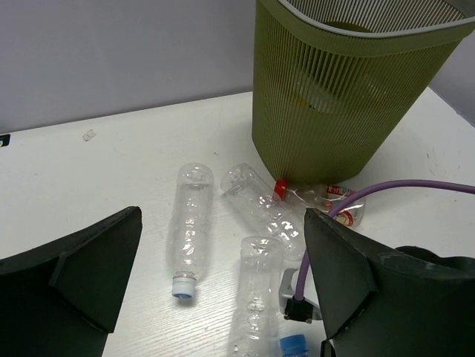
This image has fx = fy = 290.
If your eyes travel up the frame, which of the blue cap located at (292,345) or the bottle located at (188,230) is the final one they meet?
The bottle
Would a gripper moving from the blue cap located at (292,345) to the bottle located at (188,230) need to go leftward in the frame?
Yes
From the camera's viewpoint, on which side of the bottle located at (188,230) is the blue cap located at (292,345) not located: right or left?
Left
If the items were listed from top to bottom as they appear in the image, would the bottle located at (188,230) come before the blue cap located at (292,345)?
Yes
